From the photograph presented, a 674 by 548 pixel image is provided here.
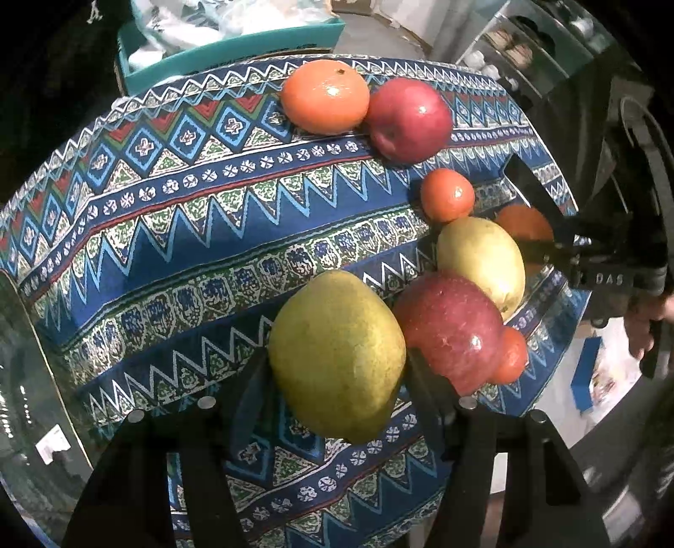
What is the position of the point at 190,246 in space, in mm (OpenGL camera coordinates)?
(-84, 22, -132)

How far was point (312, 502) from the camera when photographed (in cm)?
11.2

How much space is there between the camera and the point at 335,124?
15.8 centimetres

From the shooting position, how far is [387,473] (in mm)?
134

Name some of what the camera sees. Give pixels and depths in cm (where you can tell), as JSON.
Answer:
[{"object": "red apple", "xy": [453, 333], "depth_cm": 11.2}, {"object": "teal box", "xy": [228, 47]}, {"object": "green pear", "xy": [337, 354], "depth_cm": 8.8}, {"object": "yellow fruit", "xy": [480, 261], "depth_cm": 13.6}]

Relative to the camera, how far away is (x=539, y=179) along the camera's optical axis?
270 mm

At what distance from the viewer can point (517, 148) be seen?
26.8 centimetres

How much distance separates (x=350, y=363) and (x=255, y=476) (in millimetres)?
94

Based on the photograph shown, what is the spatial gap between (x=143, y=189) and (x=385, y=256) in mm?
172

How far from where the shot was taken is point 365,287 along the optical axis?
0.367 ft

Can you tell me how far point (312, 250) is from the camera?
163 mm

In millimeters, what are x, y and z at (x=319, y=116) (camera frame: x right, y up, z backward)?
(-11, 114, -149)

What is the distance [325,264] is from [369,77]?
7.99 inches

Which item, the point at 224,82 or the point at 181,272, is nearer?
the point at 181,272

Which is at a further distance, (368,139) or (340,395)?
(368,139)

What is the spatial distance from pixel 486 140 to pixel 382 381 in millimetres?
337

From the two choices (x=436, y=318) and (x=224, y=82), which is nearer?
(x=436, y=318)

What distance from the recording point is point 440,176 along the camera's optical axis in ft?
0.559
